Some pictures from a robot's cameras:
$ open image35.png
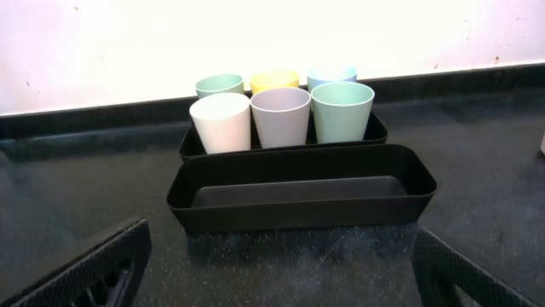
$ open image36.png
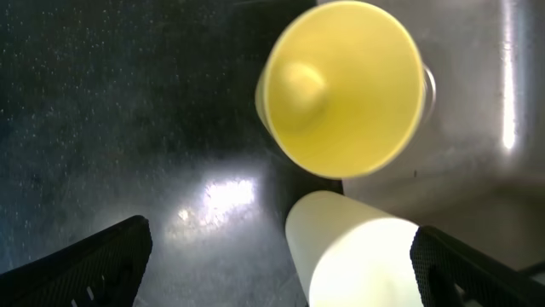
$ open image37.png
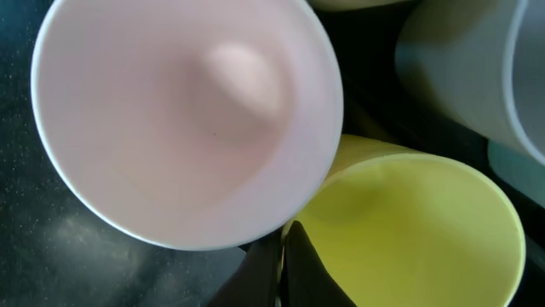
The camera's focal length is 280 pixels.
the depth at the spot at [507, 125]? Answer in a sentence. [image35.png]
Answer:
Its depth is about 15.7 inches.
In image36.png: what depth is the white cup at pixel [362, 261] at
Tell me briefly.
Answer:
Estimated at 5.5 inches.
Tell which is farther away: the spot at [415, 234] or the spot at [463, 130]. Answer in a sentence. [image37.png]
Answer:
That's the spot at [463, 130].
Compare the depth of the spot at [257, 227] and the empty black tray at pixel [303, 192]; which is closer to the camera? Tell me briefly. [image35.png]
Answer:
The spot at [257, 227].
